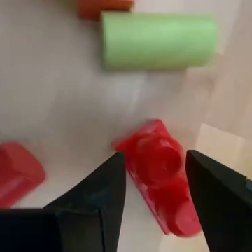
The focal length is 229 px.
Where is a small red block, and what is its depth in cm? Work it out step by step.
Pixel: (157, 172)
Opposite edges: (136, 130), (198, 232)
Apparent span = sqrt((198 - 136)^2 + (232 - 130)^2) = 119 px
Actual span ≈ 6.7 cm
Distance = focal length * actual span / apparent span = 229 * 6.7 / 119 = 12.9 cm
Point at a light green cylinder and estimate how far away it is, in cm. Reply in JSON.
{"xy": [160, 40], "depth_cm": 11.7}
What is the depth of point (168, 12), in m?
0.144
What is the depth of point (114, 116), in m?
0.140
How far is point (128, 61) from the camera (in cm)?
11.8
